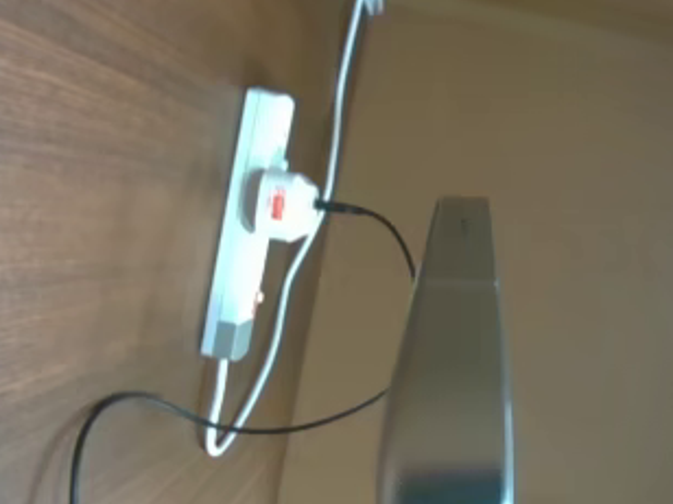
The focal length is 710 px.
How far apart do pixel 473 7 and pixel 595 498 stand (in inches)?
25.84

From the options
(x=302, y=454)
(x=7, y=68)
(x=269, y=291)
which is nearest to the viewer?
(x=7, y=68)

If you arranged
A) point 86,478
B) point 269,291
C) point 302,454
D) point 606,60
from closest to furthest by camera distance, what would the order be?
point 86,478, point 269,291, point 606,60, point 302,454

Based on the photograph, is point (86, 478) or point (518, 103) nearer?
point (86, 478)

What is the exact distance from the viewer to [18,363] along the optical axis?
1.063 ft

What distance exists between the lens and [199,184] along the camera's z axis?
0.48 m

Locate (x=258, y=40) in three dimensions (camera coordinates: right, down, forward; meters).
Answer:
(-0.053, -0.152, 0.541)

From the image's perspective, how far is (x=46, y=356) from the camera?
0.35m

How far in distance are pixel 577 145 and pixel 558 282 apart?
0.17 meters

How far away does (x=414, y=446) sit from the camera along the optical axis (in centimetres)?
6.3

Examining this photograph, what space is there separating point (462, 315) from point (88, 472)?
0.38 meters

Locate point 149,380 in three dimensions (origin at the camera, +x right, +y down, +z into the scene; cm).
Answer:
(-11.4, 8.1, 46.5)

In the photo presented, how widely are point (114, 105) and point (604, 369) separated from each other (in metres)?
0.72

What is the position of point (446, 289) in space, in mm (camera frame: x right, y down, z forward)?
(13, 4, 84)

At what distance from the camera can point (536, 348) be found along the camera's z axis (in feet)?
2.91

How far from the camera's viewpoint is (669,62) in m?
0.84

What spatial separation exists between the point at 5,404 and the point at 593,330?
0.73 m

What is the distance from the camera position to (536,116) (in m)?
0.87

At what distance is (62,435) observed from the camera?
14.64 inches

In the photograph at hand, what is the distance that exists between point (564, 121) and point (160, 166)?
1.945 ft

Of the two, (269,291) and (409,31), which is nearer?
(269,291)

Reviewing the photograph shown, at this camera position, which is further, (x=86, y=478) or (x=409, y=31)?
(x=409, y=31)

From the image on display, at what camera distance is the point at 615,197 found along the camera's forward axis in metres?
0.86
